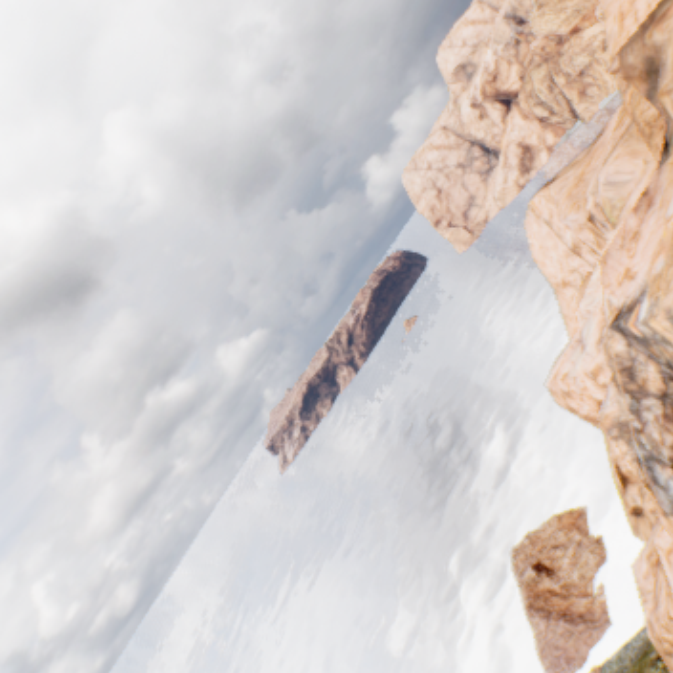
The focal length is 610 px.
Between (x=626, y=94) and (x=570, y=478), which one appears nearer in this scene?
(x=626, y=94)

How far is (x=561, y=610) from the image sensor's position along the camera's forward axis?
51.2 metres

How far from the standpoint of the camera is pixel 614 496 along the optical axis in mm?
55207

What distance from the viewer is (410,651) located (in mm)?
71076

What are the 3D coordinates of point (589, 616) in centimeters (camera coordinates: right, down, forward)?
(1735, 1901, 4933)

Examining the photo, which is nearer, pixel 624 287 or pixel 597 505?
pixel 624 287

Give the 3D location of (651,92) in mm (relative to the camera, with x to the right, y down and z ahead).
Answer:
(12972, -10417, 26122)

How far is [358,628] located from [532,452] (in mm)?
34881

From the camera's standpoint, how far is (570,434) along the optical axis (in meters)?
67.1

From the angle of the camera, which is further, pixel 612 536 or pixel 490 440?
pixel 490 440

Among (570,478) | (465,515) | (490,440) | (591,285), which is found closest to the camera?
(591,285)

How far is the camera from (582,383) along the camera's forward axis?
75.1 feet

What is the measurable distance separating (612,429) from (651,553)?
19894 millimetres

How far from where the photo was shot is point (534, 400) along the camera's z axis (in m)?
79.6

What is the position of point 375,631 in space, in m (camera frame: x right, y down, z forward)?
(3.99, 34.78, 81.78)

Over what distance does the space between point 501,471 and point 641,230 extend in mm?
63792

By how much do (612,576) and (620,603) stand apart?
2.43 metres

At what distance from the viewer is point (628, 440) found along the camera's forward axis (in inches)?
791

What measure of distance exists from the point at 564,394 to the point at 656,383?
833cm

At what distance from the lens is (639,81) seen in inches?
1041

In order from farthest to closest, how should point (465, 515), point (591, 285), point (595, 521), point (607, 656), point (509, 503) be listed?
point (465, 515) > point (509, 503) > point (595, 521) > point (607, 656) > point (591, 285)

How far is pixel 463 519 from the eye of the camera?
78.1 meters

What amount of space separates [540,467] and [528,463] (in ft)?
9.00
